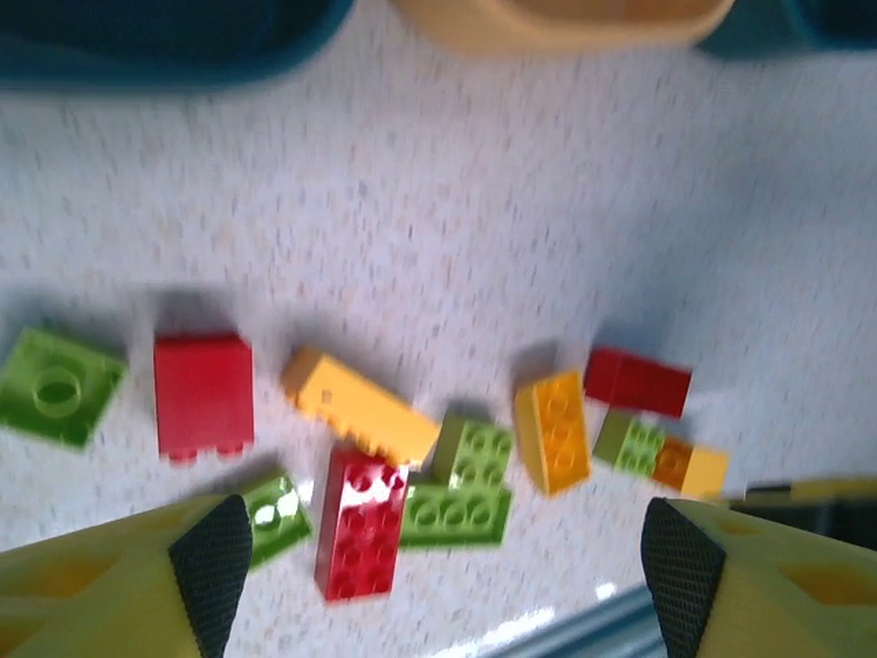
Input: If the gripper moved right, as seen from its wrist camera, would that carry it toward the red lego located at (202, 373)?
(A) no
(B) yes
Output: A
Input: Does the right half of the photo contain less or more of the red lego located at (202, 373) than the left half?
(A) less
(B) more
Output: A
